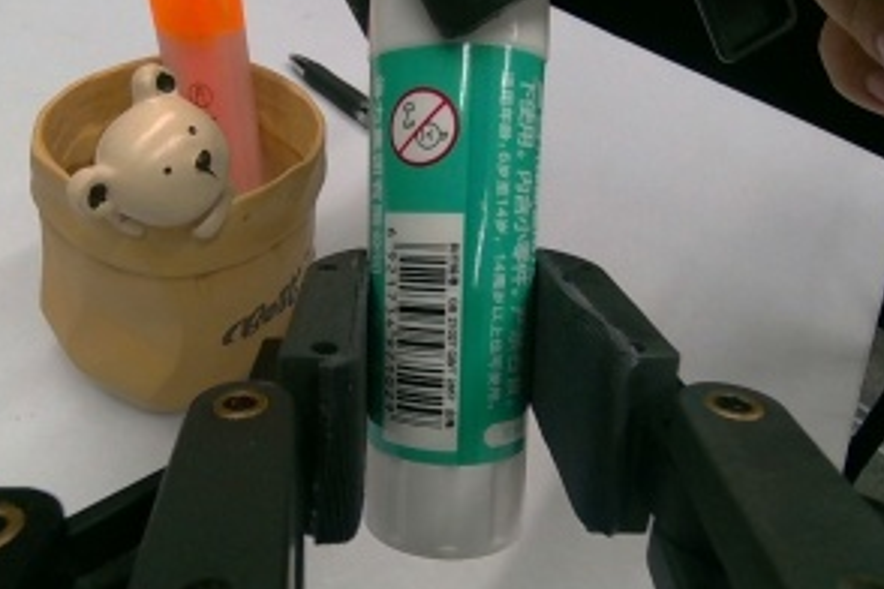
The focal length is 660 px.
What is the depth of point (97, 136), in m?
0.184
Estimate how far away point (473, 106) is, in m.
0.082
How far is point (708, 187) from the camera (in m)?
0.334
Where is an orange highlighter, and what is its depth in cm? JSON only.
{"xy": [205, 82], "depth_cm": 18.5}
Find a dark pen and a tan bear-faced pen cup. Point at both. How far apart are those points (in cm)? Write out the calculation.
Dark pen: pixel (344, 88), depth ≈ 32.2 cm
Tan bear-faced pen cup: pixel (166, 302), depth ≈ 16.4 cm
Offset in the image plane ≈ 10.9 cm
Depth offset = 32.2 − 16.4 = 15.8 cm
Total distance = √(offset in the image plane² + depth offset²) = √(10.9² + 15.8²) = 19.2 cm
